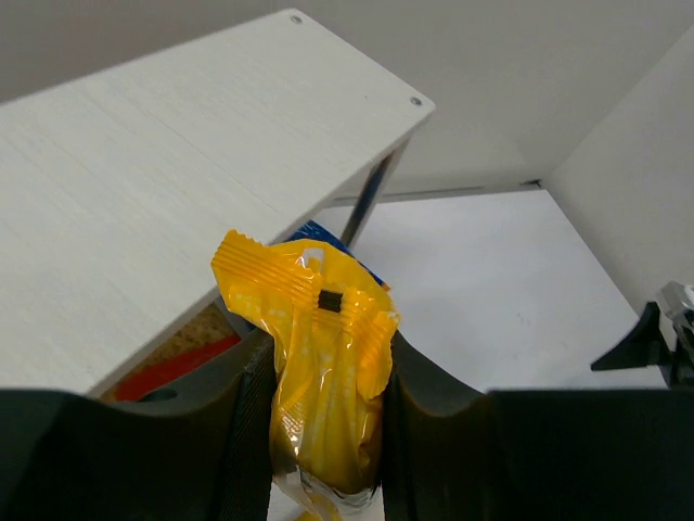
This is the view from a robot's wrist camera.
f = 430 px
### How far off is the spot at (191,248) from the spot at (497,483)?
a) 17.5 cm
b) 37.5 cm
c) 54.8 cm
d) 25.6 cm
d)

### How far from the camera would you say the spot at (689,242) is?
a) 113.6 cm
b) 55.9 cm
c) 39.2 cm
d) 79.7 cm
d)

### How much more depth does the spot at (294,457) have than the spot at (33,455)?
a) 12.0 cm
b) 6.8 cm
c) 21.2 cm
b)

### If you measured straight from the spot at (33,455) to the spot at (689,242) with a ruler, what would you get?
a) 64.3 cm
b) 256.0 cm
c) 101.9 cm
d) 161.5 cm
c)

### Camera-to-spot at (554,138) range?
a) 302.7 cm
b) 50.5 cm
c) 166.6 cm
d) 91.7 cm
d)

